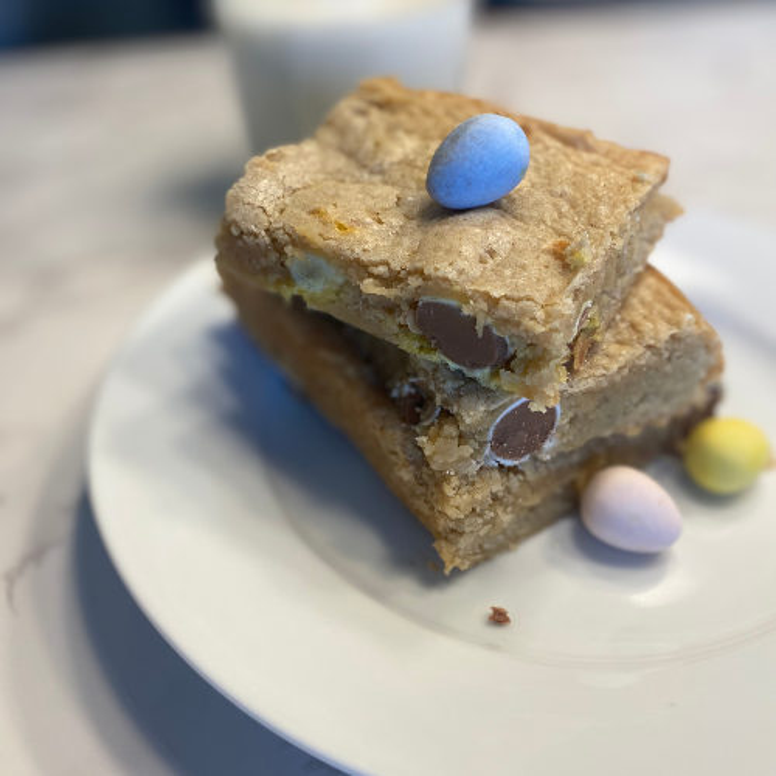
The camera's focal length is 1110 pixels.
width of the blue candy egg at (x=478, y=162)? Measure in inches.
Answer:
Somewhere near 0.7 in.
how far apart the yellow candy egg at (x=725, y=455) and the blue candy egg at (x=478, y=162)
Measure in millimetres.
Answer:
I get 95 mm.
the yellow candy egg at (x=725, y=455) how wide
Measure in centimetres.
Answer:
1.8 cm wide.
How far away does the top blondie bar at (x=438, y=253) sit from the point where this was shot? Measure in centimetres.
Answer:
Close to 23.7 cm.
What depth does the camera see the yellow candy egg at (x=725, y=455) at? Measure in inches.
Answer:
Roughly 10.5 in from the viewpoint.
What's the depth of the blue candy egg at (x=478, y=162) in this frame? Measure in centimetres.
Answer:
About 23.8 cm from the camera.
